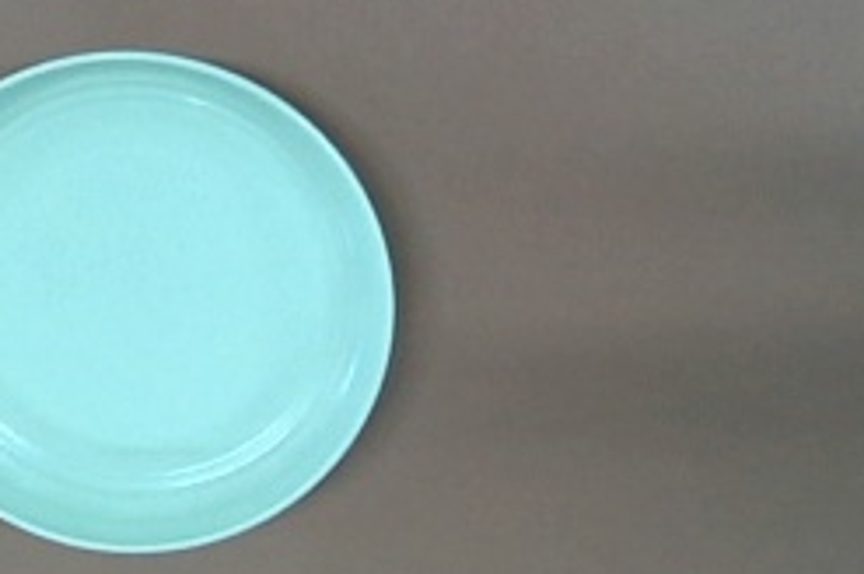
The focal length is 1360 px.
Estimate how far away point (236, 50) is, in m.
0.510
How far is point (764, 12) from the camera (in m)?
0.502
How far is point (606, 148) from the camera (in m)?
0.515
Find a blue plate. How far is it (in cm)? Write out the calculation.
Position in the image: (124, 267)
Edge pixels: (131, 54), (131, 551)
Span in pixels = 551 - 54 = 497 px
Actual span ≈ 19.7 cm
Depth = focal length × actual span / span in pixels = 1360 × 19.7 / 497 = 53.9 cm
